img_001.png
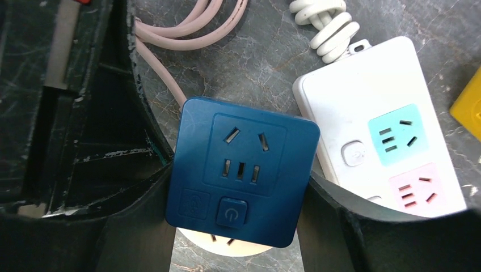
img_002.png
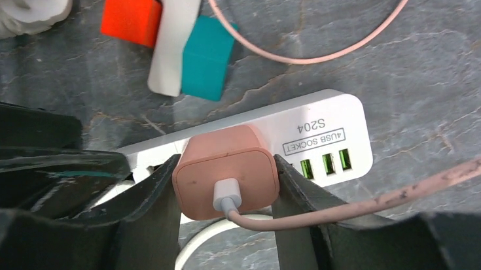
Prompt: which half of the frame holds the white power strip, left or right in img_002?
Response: Right.

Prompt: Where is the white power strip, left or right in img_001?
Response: Right.

